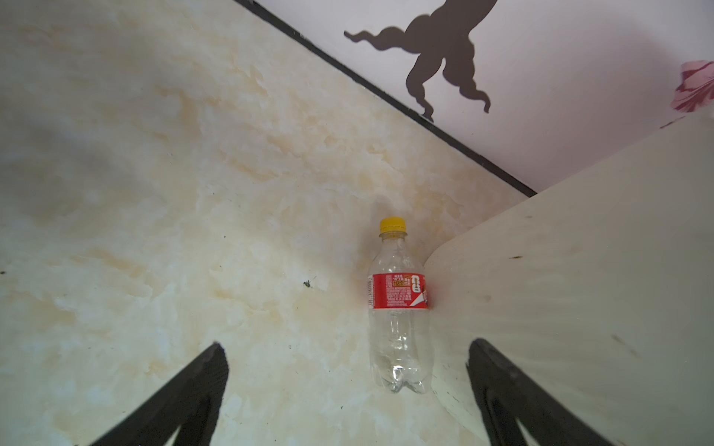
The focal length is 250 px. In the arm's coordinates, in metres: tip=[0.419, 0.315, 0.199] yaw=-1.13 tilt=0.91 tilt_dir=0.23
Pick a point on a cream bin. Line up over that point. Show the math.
Cream bin: pixel (579, 289)
Spot straight below the gripper: (296, 338)
Error right in the picture: about 0.125 m
Error up in the picture: about 0.025 m
Picture right, in the arm's axes = (cos(yaw), sin(yaw)) = (cos(-1.13), sin(-1.13)) = (0.427, -0.904)
Picture up, in the arm's axes = (-sin(yaw), cos(yaw)) = (0.904, 0.427)
Move = error right * picture right + error up * picture up = 0.125 * (0.427, -0.904) + 0.025 * (0.904, 0.427) = (0.076, -0.102) m
Target = tip + move = (0.419, 0.315) + (0.076, -0.102) = (0.495, 0.213) m
Length of the move = sqrt(0.076^2 + (-0.102)^2) = 0.127 m
Already lined up (within 0.02 m)? 0.127 >= 0.02, so no
